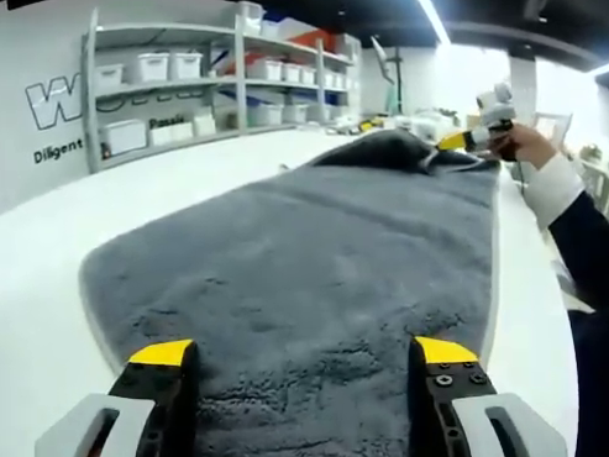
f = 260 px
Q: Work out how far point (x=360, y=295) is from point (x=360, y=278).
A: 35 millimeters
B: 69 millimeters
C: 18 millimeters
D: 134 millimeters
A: C
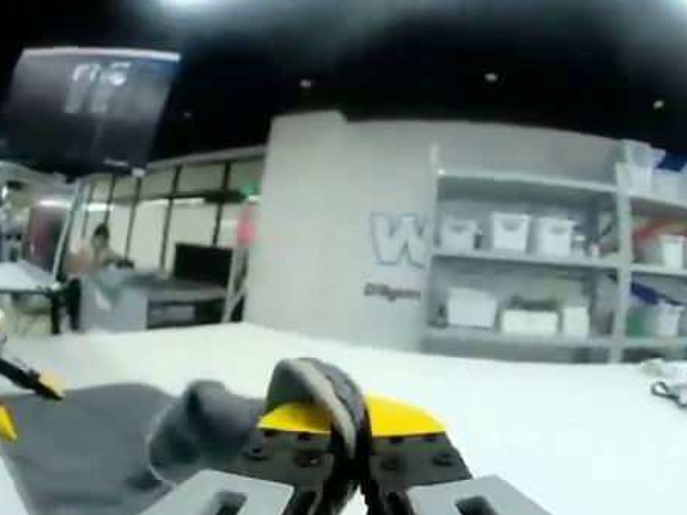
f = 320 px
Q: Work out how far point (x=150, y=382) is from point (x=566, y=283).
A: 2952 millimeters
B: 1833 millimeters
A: A
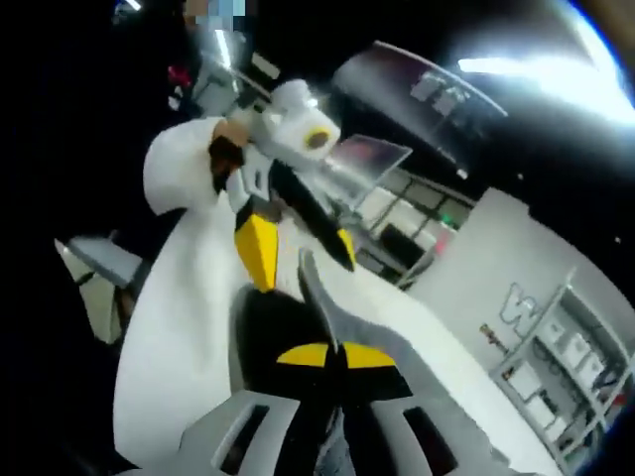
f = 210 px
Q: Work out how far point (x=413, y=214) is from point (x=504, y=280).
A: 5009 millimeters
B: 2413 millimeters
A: B
